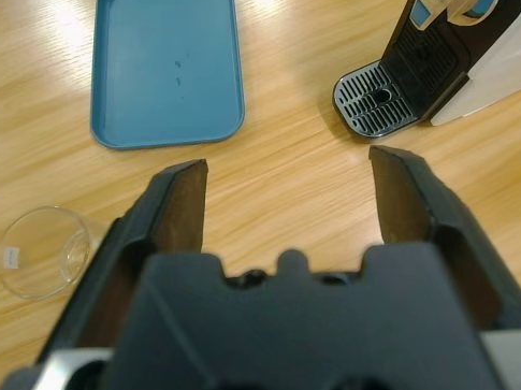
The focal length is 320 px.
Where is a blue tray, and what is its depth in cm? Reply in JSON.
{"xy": [167, 76], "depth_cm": 37.5}
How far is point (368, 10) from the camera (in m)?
0.406
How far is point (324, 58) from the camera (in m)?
0.387
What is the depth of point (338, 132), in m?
0.362
